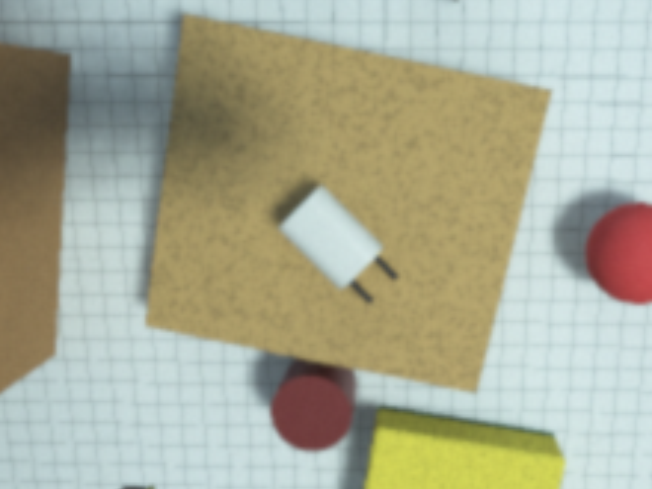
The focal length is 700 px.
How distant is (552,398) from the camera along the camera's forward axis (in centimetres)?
42.6

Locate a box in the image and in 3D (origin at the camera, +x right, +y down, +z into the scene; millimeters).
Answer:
(377, 161), at (29, -44, 377)

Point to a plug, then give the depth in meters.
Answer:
(333, 241), 0.364 meters

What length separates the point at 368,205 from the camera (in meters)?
0.38

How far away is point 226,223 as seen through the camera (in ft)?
1.29

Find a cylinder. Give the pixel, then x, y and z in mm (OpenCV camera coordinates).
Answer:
[315,404], at (-5, 92, 399)

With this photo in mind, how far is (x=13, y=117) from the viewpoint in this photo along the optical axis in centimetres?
37.2

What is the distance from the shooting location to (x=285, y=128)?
1.245 ft

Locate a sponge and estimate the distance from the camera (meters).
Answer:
(460,484), 0.406 meters

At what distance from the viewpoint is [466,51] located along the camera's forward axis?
394 millimetres

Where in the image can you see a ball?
[638,253]

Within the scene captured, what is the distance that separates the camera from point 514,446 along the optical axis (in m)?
0.40
